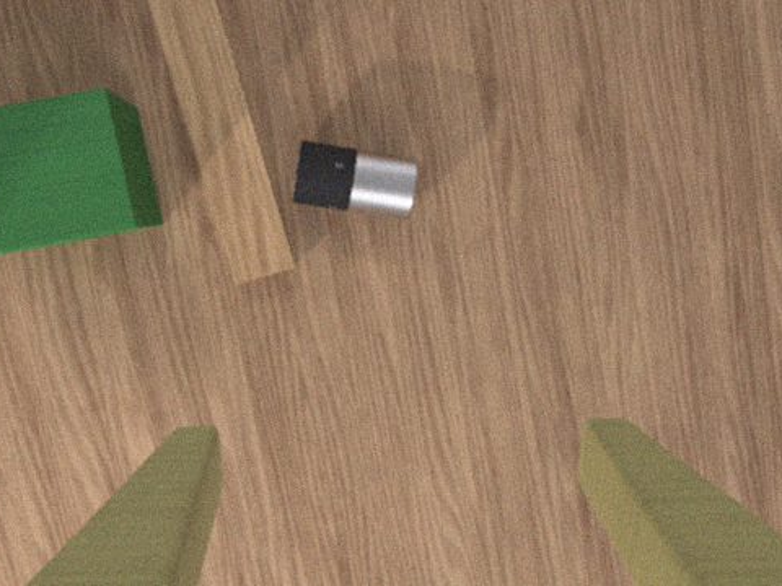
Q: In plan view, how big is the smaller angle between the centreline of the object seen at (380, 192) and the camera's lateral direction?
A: 9°.
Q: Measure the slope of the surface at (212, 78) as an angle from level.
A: 0°.
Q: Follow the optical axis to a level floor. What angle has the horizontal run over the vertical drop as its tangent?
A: 10°.
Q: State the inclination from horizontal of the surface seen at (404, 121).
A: 0°.
